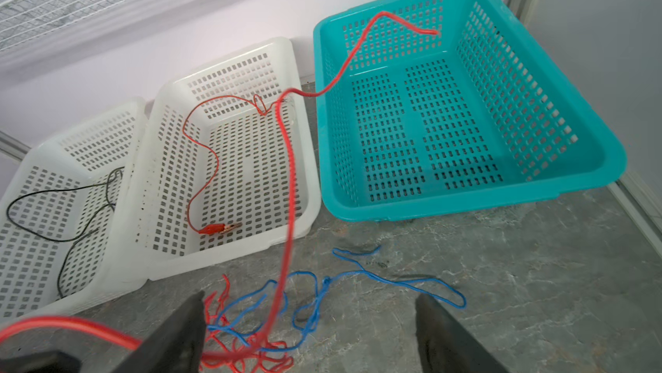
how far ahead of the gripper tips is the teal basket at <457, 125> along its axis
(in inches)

12.0 inches more.

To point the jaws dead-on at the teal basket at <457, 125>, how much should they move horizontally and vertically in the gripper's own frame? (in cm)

It's 22.3 centimeters to the right and 4.5 centimeters down.

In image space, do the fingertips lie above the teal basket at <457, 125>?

No.

